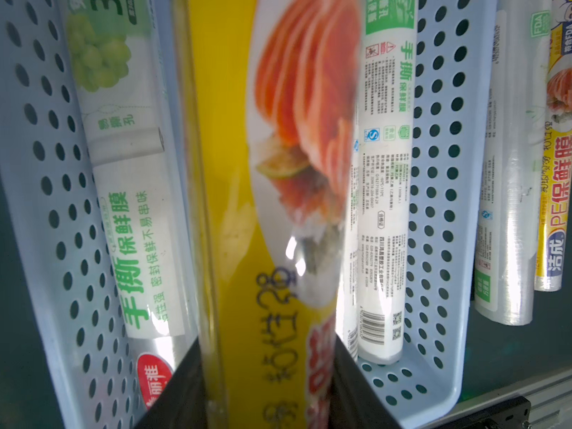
### depth of the point at [368, 187]
7 inches

### Distance, the point at [29, 74] to the point at [368, 187]?
8 inches

### Compute the depth of the point at [404, 270] in camera coordinates.
8 inches

### Please report the distance between the lens and the point at [80, 324].
5 inches

### depth of the point at [8, 147]
4 inches

### how far apart the point at [404, 270] and the point at [112, 265]
8 inches

### How far away does the point at [112, 265] sit from the point where this was shot?
6 inches

